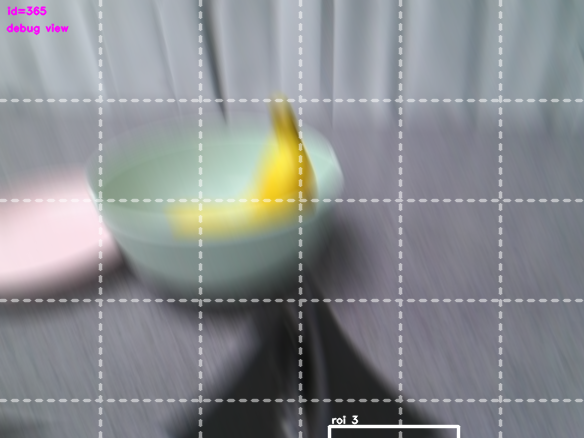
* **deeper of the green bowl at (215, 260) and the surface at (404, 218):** surface at (404, 218)
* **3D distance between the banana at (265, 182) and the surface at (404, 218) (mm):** 213
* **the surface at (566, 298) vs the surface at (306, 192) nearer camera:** surface at (306, 192)
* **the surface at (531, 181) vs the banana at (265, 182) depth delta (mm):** 225
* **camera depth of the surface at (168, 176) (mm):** 437
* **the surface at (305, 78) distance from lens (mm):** 771
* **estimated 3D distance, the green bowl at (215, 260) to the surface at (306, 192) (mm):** 77
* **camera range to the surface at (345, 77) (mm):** 755
